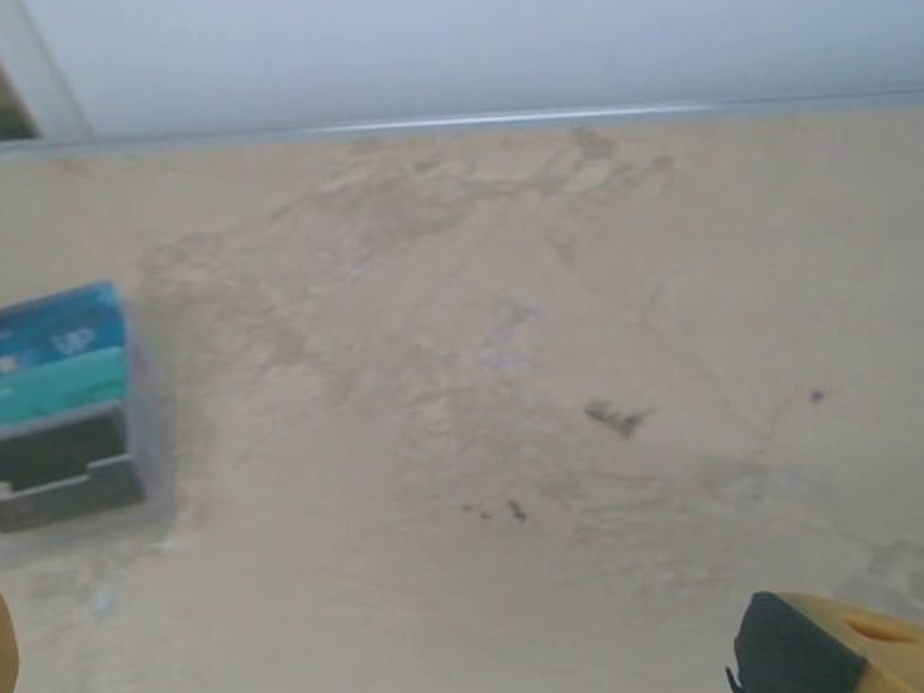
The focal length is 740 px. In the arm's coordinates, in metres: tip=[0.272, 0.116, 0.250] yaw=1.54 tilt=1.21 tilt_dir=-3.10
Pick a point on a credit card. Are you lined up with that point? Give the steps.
Credit card: at (75, 321)
Where the gripper would land if lowered vertically: below the picture
Error right in the picture ≈ -0.210 m
Error up in the picture ≈ 0.257 m
Picture right, in the arm's axes = (cos(yaw), sin(yaw)) = (cos(1.54), sin(1.54)) = (0.031, 1.000)
Picture up, in the arm's axes = (-sin(yaw), cos(yaw)) = (-1.000, 0.031)
Move = error right * picture right + error up * picture up = -0.210 * (0.031, 1.000) + 0.257 * (-1.000, 0.031) = (-0.264, -0.202) m
New position = tip + move = (0.272, 0.116) + (-0.264, -0.202) = (0.008, -0.086) m
Distance to move = sqrt((-0.264)^2 + (-0.202)^2) = 0.332 m
Lined up (within 0.02 m)? 0.332 >= 0.02, so no
